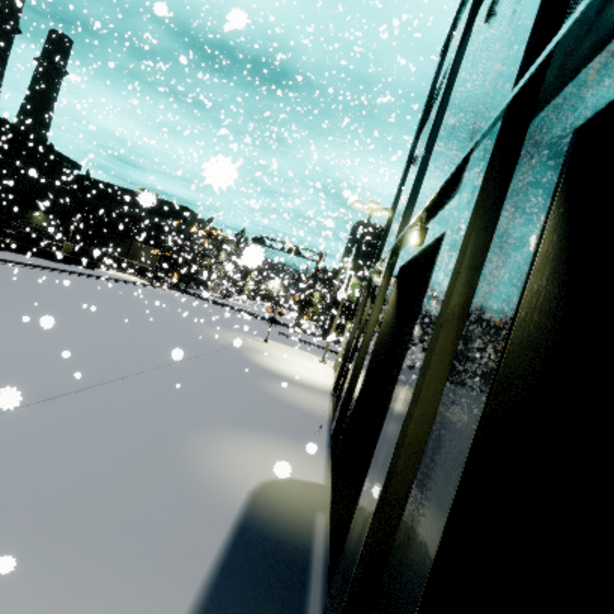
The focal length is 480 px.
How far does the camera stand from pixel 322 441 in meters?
11.4

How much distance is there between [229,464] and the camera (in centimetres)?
796

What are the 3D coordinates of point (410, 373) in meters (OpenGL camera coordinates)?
(0.92, -0.61, -4.48)

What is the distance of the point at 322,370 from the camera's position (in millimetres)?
25306

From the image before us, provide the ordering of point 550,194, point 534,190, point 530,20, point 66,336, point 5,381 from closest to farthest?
point 550,194
point 534,190
point 530,20
point 5,381
point 66,336

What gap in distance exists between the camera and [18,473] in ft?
17.6

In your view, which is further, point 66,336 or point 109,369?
point 66,336

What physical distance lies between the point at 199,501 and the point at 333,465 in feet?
14.9

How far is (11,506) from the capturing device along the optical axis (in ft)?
15.4

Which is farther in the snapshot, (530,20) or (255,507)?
(255,507)

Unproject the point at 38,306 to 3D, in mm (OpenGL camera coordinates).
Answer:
(-10321, 23, -17670)

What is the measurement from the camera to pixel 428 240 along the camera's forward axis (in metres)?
7.79

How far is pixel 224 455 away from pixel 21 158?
49.8 m

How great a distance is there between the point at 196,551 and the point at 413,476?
2655 millimetres

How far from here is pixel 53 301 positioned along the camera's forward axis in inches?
784

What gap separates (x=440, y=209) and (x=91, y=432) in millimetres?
6267

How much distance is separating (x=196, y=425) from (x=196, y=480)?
8.40 feet

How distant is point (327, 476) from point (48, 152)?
170 ft

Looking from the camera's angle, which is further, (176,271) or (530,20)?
(176,271)

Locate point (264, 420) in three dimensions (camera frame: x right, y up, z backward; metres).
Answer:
(-1.05, -2.69, -11.45)

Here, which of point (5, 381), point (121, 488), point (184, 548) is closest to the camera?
point (184, 548)

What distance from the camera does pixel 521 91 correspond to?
3.62 m

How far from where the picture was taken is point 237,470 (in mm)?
7816
